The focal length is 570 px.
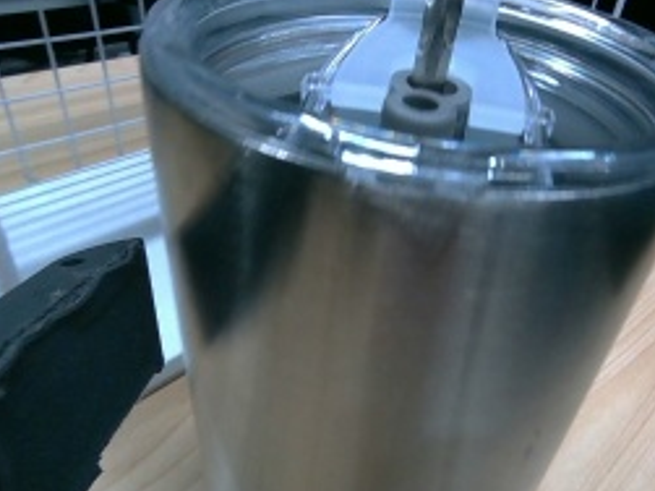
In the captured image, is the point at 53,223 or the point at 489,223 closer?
the point at 489,223

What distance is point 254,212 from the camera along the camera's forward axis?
0.070 metres

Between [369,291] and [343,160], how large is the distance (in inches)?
0.67

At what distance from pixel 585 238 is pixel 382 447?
0.045m

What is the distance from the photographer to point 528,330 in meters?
0.072

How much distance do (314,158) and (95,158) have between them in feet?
1.131

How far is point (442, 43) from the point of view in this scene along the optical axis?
0.252 ft

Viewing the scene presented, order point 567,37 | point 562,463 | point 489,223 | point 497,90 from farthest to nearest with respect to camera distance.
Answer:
point 562,463 → point 567,37 → point 497,90 → point 489,223

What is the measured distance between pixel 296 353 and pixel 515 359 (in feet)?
0.101

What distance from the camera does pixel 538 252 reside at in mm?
64

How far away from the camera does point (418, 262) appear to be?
2.56 inches

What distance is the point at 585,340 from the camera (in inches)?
3.12

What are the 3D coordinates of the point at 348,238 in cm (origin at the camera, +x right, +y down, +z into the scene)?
(0.3, -0.1, 6.5)

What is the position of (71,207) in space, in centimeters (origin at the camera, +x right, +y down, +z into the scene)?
(-12.8, -1.9, 30.5)

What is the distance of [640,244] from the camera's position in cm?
7.0

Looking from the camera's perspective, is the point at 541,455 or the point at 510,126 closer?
the point at 510,126

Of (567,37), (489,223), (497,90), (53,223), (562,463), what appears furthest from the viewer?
(53,223)

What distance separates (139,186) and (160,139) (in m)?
0.258

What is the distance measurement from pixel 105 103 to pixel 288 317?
40.7 cm

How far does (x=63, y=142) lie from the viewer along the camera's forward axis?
386 millimetres

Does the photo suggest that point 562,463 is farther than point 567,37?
Yes

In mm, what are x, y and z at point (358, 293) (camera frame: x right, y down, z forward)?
(4, 6, 70)

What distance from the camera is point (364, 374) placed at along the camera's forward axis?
0.256ft
